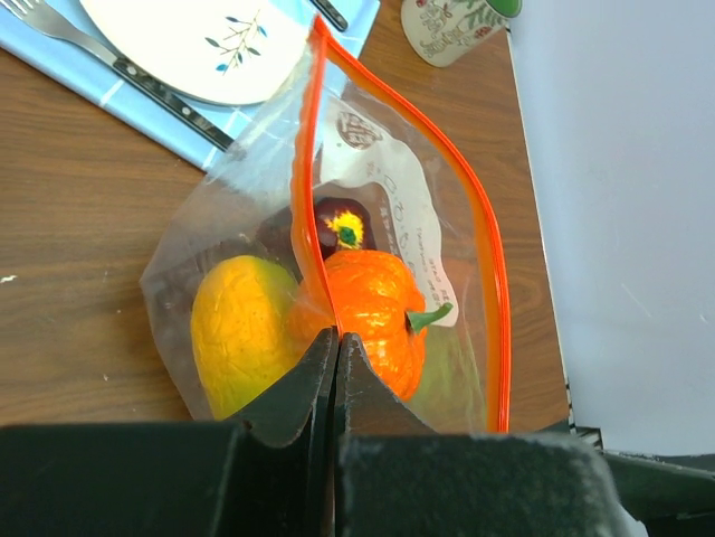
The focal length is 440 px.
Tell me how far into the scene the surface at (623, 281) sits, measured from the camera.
about 633 millimetres

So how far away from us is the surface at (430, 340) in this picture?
about 196 millimetres

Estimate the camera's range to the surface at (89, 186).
about 314 millimetres

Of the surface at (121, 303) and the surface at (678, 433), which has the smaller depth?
the surface at (121, 303)

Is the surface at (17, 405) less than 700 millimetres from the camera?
yes

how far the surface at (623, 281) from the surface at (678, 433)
about 215 millimetres

